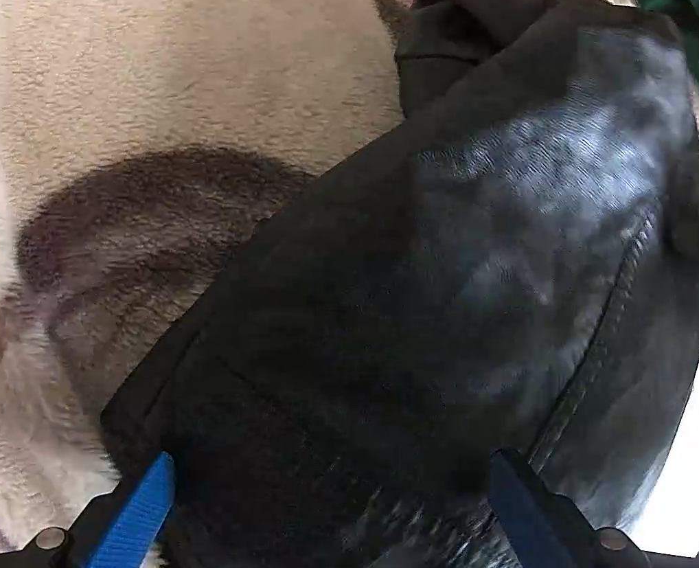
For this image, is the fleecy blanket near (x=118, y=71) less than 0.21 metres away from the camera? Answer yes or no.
Yes
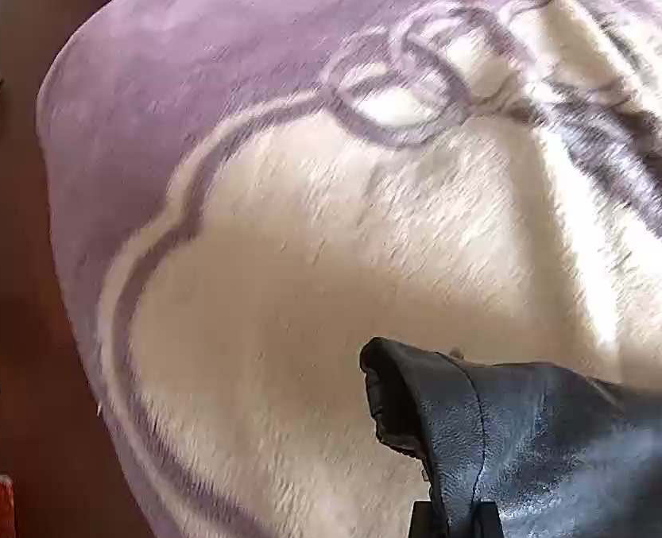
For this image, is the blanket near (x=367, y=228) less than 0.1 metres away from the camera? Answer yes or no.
No
